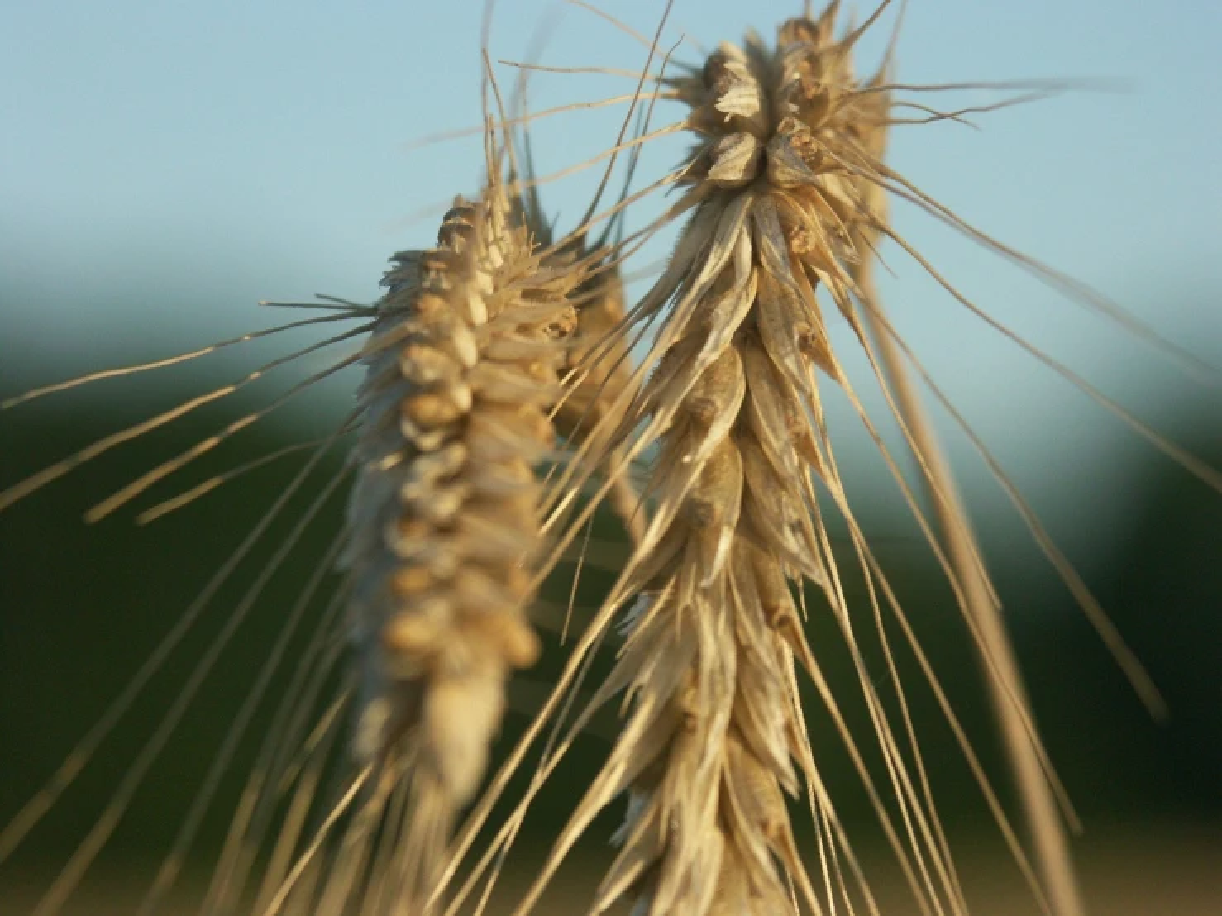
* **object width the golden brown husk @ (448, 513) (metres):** 0.016
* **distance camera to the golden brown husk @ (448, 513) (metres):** 0.171
